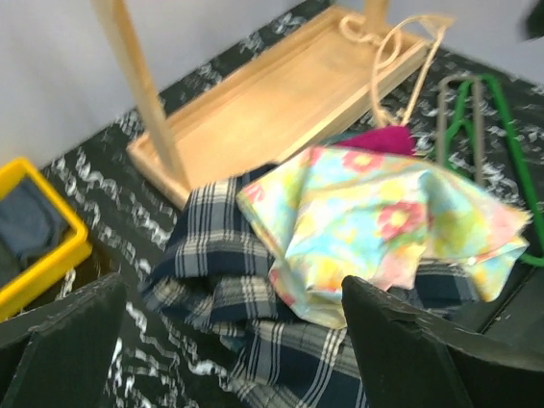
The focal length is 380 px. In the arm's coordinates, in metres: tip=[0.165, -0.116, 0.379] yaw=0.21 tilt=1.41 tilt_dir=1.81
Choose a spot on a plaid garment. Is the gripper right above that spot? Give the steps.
Plaid garment: at (294, 375)
Spot straight below the gripper: (269, 389)
Error right in the picture ≈ 0.026 m
Error up in the picture ≈ 0.012 m
Picture right, in the arm's axes = (cos(yaw), sin(yaw)) = (cos(0.21), sin(0.21)) = (0.978, 0.208)
Picture up, in the arm's axes = (-sin(yaw), cos(yaw)) = (-0.208, 0.978)
Move = error right * picture right + error up * picture up = 0.026 * (0.978, 0.208) + 0.012 * (-0.208, 0.978) = (0.023, 0.017) m
New position = tip + move = (0.165, -0.116) + (0.023, 0.017) = (0.188, -0.099) m
Distance to move = sqrt(0.023^2 + 0.017^2) = 0.029 m
Lined up (within 0.02 m)? 0.029 >= 0.02, so no
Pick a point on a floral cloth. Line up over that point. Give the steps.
Floral cloth: at (337, 212)
Spot straight below the gripper: (269, 389)
Error right in the picture ≈ 0.077 m
Error up in the picture ≈ 0.154 m
Picture right, in the arm's axes = (cos(yaw), sin(yaw)) = (cos(0.21), sin(0.21)) = (0.978, 0.208)
Picture up, in the arm's axes = (-sin(yaw), cos(yaw)) = (-0.208, 0.978)
Move = error right * picture right + error up * picture up = 0.077 * (0.978, 0.208) + 0.154 * (-0.208, 0.978) = (0.043, 0.167) m
New position = tip + move = (0.165, -0.116) + (0.043, 0.167) = (0.208, 0.051) m
Distance to move = sqrt(0.043^2 + 0.167^2) = 0.172 m
Lined up before moving (within 0.02 m)? 0.172 >= 0.02, so no
